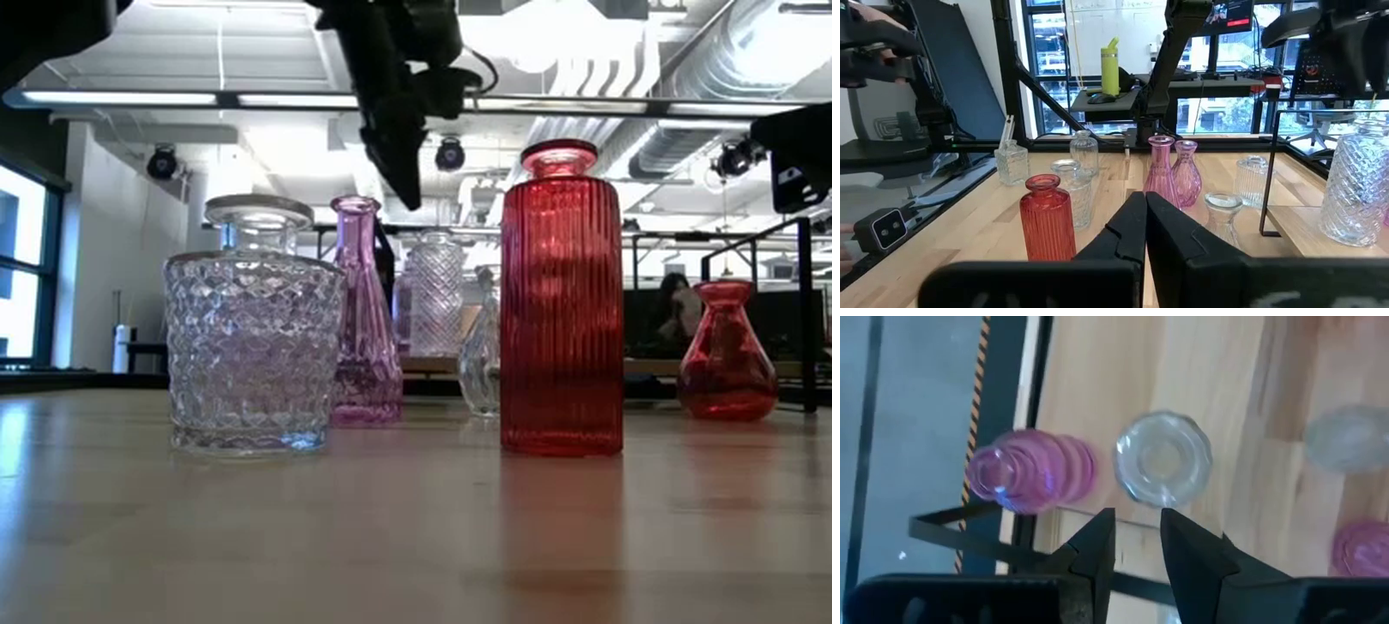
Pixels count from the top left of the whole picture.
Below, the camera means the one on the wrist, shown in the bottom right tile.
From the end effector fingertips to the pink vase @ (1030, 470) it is 3.5 inches.
